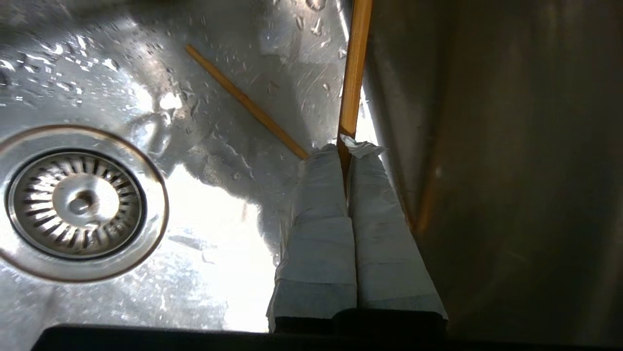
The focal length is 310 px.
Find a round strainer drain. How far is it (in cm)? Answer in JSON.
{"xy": [74, 195], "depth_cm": 23.2}
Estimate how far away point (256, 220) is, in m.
0.266
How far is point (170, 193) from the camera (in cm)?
24.6
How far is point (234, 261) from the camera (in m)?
0.267
